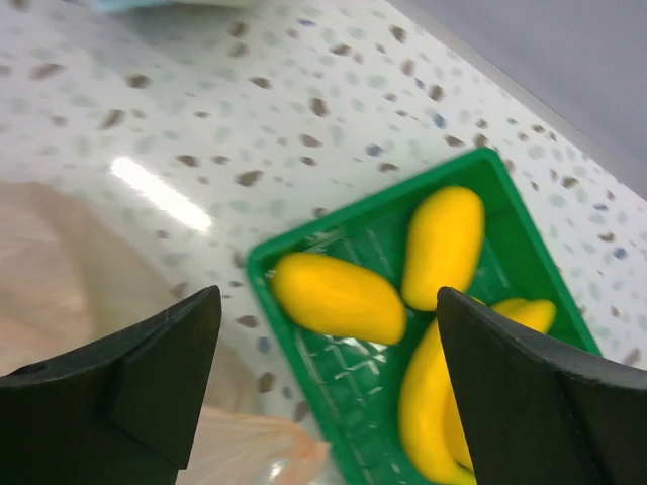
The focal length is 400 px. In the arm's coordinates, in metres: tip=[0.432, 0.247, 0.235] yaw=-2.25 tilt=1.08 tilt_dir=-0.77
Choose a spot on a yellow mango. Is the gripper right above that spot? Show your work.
Yellow mango: at (338, 298)
Going straight down, the gripper lands at: (293, 312)
Offset right in the image ≈ 0.035 m
Offset up in the image ≈ 0.011 m
Image right, in the arm's axes = (cos(yaw), sin(yaw)) = (cos(-2.25), sin(-2.25)) = (-0.628, -0.778)
Image up, in the arm's axes = (-sin(yaw), cos(yaw)) = (0.778, -0.628)
Move = offset right × image right + offset up × image up = 0.035 × (-0.628, -0.778) + 0.011 × (0.778, -0.628) = (-0.013, -0.034) m
Target = tip + move = (0.432, 0.247) + (-0.013, -0.034) = (0.419, 0.213) m
Length of the move = √((-0.013)² + (-0.034)²) = 0.036 m
Lined up (within 0.02 m)? 0.036 ≥ 0.02, so no
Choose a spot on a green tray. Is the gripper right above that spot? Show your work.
Green tray: at (349, 378)
Going straight down, the gripper lands at: (293, 312)
Offset right in the image ≈ 0.056 m
Offset up in the image ≈ -0.057 m
Image right, in the arm's axes = (cos(yaw), sin(yaw)) = (cos(-2.25), sin(-2.25)) = (-0.628, -0.778)
Image up, in the arm's axes = (-sin(yaw), cos(yaw)) = (0.778, -0.628)
Move = offset right × image right + offset up × image up = 0.056 × (-0.628, -0.778) + (-0.057) × (0.778, -0.628) = (-0.080, -0.008) m
Target = tip + move = (0.432, 0.247) + (-0.080, -0.008) = (0.352, 0.239) m
Length of the move = √((-0.080)² + (-0.008)²) = 0.080 m
Lined up (within 0.02 m)? 0.080 ≥ 0.02, so no
